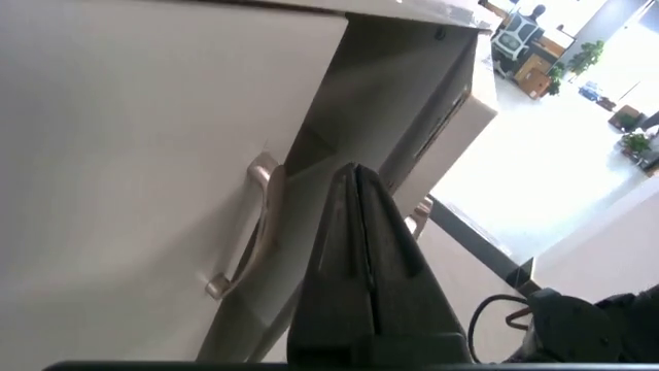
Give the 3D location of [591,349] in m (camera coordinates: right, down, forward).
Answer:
(0.204, 0.124, 0.257)

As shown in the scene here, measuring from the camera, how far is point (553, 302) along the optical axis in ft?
0.94

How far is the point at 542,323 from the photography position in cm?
27.6

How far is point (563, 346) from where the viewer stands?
0.860 feet

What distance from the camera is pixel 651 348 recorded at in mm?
285

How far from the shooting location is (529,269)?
1.50 meters

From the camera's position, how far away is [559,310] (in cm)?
27.9

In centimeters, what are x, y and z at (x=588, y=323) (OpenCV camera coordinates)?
(21.3, 10.9, 27.1)

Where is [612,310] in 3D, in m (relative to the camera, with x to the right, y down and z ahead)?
(0.266, 0.113, 0.311)

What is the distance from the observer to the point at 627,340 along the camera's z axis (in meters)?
0.29

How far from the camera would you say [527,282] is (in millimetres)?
1436

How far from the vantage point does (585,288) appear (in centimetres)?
132.8
